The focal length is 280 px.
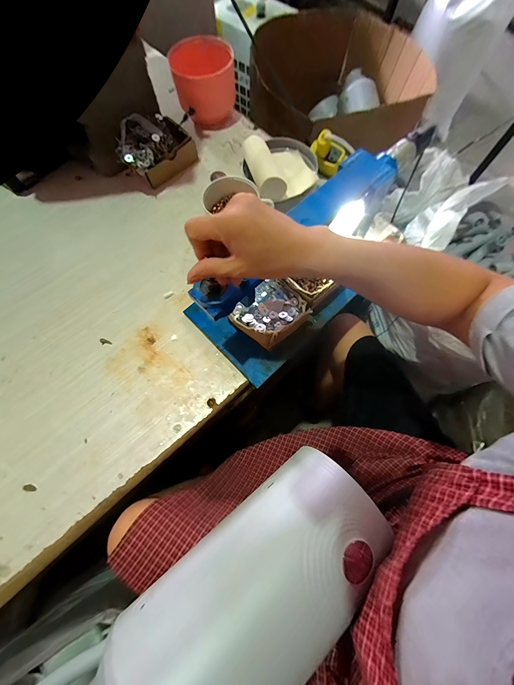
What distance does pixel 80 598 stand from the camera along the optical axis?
0.579 meters

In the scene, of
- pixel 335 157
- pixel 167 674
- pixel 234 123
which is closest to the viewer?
pixel 167 674

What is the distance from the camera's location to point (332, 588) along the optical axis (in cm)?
27.6

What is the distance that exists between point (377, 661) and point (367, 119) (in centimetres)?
121.2

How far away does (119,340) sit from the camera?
52.6 cm

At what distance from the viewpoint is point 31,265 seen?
0.585m

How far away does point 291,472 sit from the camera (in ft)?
1.141

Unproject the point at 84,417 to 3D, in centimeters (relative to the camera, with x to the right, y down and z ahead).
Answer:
(-29.3, 12.8, 47.6)

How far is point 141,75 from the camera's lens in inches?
22.75

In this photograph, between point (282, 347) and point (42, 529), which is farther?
point (282, 347)

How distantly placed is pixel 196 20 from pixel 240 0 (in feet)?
1.902

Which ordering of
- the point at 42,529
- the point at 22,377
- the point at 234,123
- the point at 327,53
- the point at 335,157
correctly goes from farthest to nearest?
the point at 327,53 → the point at 234,123 → the point at 335,157 → the point at 22,377 → the point at 42,529

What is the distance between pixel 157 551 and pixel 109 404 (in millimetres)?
238

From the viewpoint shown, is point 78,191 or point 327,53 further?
point 327,53

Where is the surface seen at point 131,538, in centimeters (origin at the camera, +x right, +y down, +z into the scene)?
(-17.0, 26.6, 37.9)

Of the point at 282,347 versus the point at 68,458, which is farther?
the point at 282,347

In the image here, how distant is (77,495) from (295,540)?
1.164ft

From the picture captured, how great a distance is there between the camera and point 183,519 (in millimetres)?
409

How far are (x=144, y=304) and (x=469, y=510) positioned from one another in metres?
0.552

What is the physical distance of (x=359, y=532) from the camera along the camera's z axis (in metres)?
0.300

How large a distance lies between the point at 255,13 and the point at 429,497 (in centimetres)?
193.2

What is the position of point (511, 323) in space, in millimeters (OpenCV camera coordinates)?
(236, -18, 260)

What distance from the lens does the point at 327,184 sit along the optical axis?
43.3 centimetres
